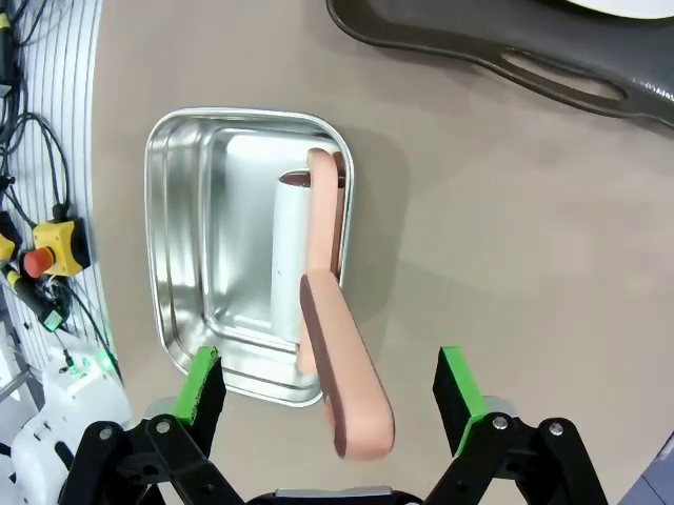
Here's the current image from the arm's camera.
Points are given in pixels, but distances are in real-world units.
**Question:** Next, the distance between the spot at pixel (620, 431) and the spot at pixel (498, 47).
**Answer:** 33.7cm.

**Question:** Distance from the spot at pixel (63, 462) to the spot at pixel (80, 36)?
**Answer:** 65.6cm.

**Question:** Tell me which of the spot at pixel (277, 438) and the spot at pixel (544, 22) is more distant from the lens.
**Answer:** The spot at pixel (277, 438).

